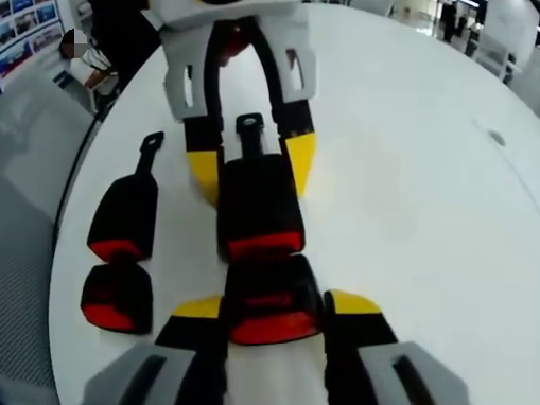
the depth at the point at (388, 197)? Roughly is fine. I'd say 16 cm.
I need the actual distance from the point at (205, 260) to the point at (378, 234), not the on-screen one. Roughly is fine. I get 12 cm.
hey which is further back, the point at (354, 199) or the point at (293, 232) The point at (354, 199), it's more distant.
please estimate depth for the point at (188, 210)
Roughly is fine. It's roughly 17 cm from the lens.
